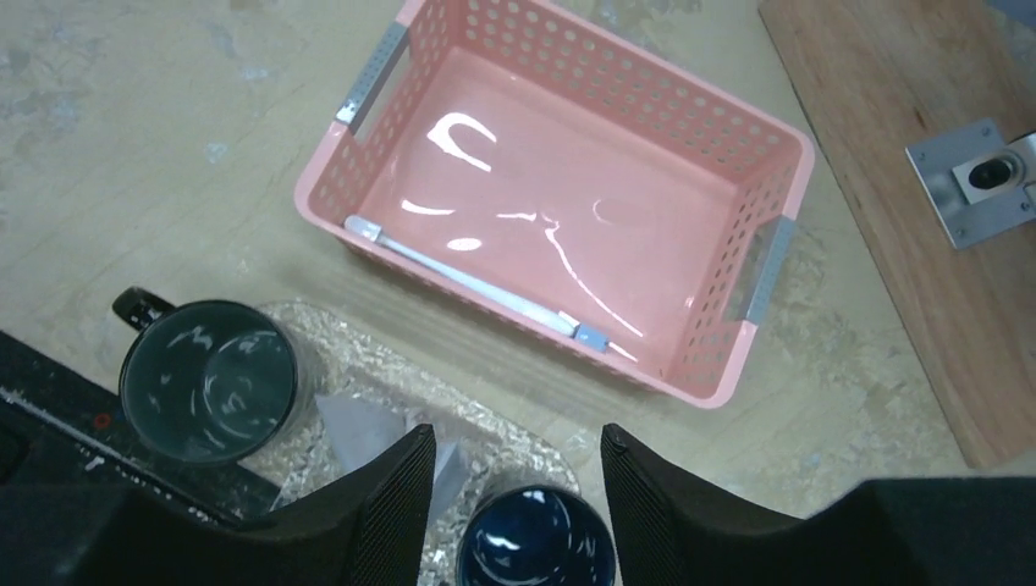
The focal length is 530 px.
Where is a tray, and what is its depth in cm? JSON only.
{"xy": [551, 161], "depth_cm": 42.8}
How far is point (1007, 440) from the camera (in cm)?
42.9
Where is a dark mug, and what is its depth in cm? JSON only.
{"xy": [218, 377], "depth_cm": 35.4}
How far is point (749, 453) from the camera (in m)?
0.41
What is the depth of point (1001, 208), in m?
0.46
